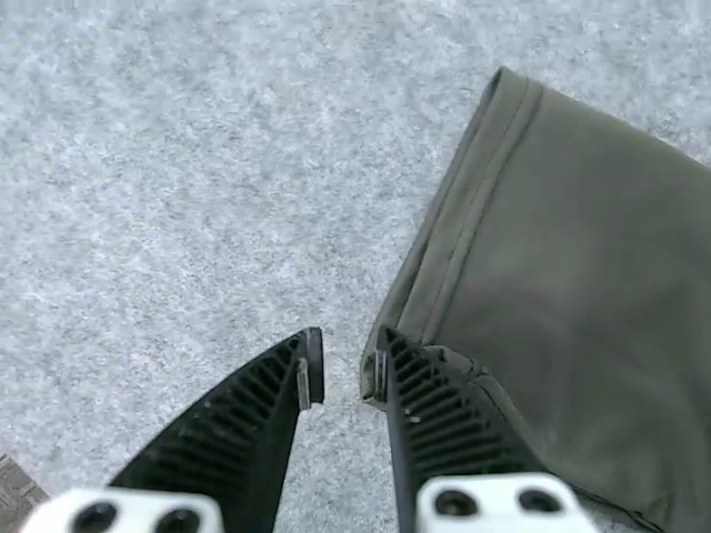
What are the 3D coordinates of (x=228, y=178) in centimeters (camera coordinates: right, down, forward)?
(-4.9, -3.5, 21.5)

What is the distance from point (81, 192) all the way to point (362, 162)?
12.1cm

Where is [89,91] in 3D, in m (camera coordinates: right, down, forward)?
(-0.106, -0.070, 0.211)

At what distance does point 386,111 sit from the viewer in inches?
8.32

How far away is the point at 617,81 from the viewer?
21.0cm

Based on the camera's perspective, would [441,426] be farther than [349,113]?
No

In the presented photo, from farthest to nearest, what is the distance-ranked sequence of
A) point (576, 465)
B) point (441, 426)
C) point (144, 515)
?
point (576, 465) → point (441, 426) → point (144, 515)

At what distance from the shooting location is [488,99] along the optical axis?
0.211 m

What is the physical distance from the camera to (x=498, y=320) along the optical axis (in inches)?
8.76

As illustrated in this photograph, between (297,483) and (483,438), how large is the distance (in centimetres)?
16.9

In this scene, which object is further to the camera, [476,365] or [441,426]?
[476,365]

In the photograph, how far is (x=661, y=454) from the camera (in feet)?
0.762

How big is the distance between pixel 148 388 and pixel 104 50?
0.477 feet

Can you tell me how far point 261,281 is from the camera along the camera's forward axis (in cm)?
22.1

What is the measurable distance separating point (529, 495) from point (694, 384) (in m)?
0.202

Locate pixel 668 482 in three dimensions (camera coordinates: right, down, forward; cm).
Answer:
(15.1, 10.3, 23.5)

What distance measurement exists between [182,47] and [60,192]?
81 millimetres

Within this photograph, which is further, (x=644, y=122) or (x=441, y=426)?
(x=644, y=122)

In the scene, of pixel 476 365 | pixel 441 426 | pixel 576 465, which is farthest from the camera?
pixel 576 465

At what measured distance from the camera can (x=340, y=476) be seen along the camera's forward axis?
0.233 m

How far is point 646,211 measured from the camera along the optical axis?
218mm

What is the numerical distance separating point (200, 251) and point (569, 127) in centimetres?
16.6

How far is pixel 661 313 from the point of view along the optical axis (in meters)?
0.223
